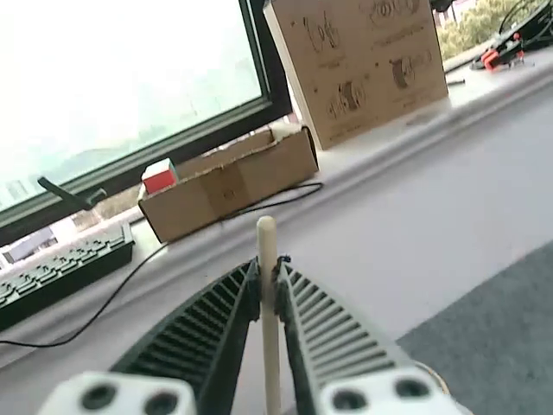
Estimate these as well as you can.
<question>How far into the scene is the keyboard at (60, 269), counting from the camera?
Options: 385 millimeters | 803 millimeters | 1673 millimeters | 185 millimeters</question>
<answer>385 millimeters</answer>
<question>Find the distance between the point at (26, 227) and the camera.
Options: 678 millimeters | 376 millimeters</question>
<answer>678 millimeters</answer>
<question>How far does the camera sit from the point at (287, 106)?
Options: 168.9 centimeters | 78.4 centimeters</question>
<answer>78.4 centimeters</answer>
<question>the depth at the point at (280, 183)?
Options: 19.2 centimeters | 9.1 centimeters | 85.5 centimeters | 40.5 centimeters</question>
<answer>40.5 centimeters</answer>
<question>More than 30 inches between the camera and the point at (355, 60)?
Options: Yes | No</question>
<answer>No</answer>
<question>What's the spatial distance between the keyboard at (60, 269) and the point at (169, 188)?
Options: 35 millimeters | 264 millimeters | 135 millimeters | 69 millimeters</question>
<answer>135 millimeters</answer>
